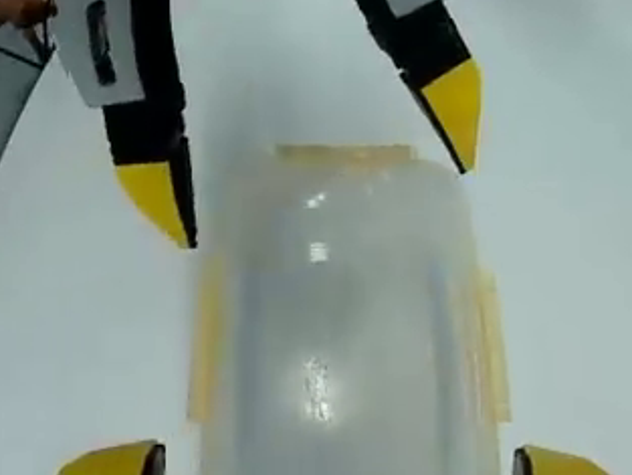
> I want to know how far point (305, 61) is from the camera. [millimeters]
approx. 326 mm
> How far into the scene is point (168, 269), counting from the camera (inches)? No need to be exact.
approx. 10 in
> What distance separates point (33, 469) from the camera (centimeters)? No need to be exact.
approx. 19 cm
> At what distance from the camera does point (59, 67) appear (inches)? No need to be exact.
approx. 14 in
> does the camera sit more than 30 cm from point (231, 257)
no
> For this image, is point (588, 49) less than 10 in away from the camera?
no
